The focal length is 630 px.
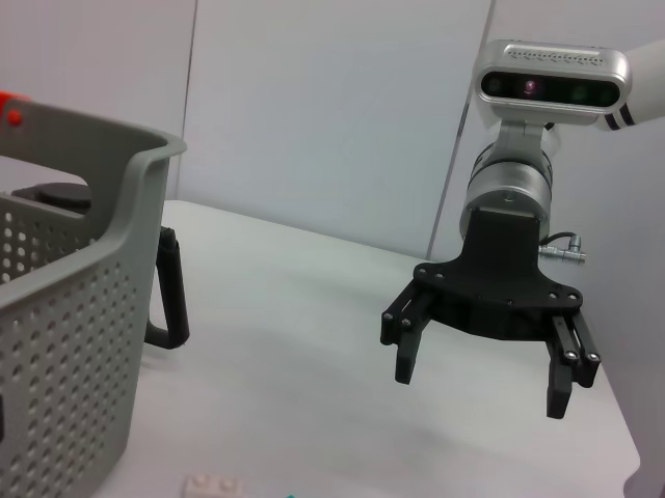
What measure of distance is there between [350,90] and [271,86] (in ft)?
0.363

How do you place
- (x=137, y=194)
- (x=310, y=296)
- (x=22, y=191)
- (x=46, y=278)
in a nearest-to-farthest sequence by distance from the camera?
(x=46, y=278) < (x=137, y=194) < (x=22, y=191) < (x=310, y=296)

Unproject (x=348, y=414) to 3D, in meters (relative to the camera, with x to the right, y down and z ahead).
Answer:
(0.017, 0.120, 0.471)

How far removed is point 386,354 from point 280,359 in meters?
0.103

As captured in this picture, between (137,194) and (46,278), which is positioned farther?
(137,194)

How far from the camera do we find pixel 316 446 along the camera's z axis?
0.427m

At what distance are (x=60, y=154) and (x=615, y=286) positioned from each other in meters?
0.713

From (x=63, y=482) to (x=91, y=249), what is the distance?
11.5 centimetres

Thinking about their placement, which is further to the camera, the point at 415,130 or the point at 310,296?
the point at 415,130

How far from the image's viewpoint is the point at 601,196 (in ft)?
2.648

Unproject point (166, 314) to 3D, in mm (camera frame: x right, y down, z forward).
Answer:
(-117, 45, 469)

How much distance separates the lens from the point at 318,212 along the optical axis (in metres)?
0.918

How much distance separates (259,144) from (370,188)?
0.561 feet

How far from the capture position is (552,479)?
17.41 inches

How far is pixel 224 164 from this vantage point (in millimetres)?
925

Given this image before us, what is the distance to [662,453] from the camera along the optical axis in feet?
2.894

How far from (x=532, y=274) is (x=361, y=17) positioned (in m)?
0.561

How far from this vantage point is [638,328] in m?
0.845

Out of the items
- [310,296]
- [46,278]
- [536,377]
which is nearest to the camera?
[46,278]

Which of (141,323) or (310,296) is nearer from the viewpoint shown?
(141,323)

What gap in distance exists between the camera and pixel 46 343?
0.835ft

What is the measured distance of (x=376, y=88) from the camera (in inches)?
33.41

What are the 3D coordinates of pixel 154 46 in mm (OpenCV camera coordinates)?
(-212, -258, 791)
